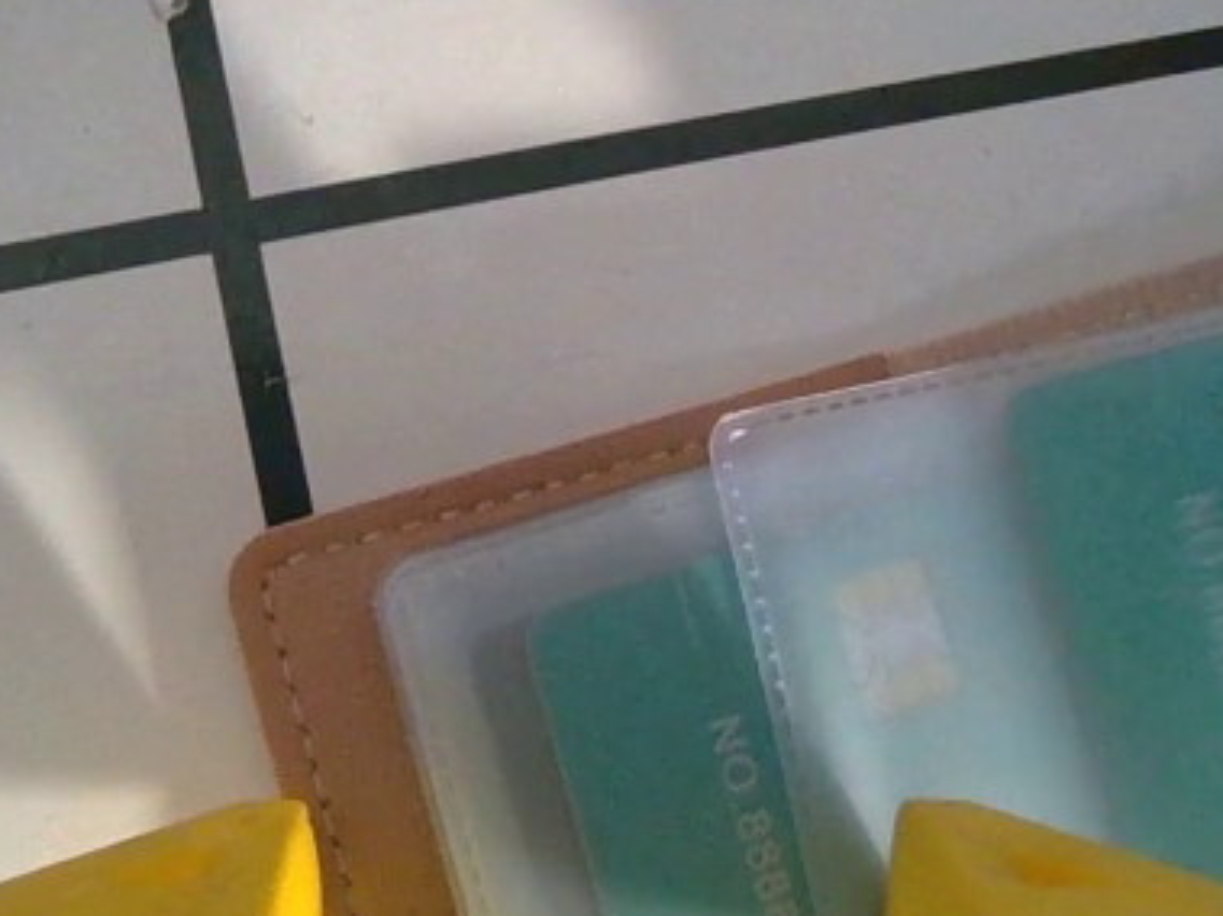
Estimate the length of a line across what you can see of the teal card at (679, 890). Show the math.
Actual size ~ 1.5 cm
Edges: (604, 910), (798, 859)
Size in pixels = sqrt((798 - 604)**2 + (910 - 859)**2) = 201 px
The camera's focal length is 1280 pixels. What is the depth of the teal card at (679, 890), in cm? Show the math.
Depth = focal length * actual size / size in pixels = 1280 * 1.5 / 201 = 9.6 cm
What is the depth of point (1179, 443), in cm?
10.4
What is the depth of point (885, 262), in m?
0.113
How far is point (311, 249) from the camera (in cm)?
10.7
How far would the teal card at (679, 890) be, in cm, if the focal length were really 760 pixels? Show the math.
Depth = focal length * actual size / size in pixels = 760 * 1.5 / 201 = 5.7 cm
